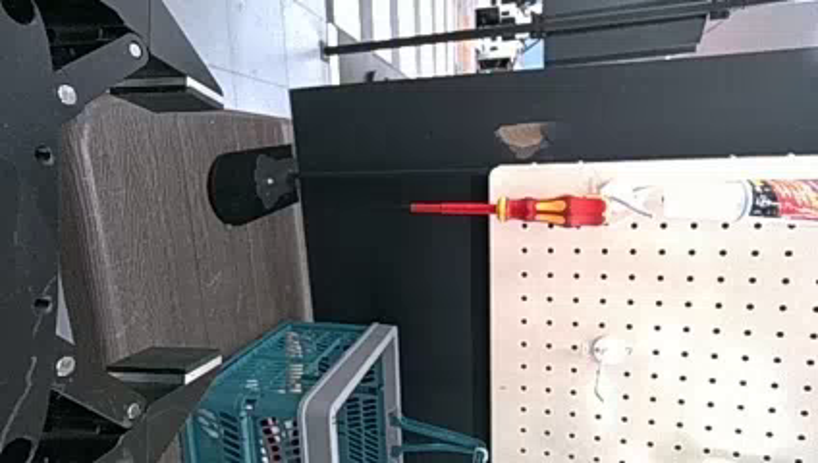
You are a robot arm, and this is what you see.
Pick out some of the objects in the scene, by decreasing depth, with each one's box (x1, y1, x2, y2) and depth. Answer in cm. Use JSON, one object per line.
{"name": "white pegboard hook", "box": [590, 336, 633, 403], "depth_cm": 47.9}
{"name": "white pegboard", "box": [490, 156, 818, 463], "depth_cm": 47.4}
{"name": "red screwdriver", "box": [411, 195, 608, 228], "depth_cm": 37.7}

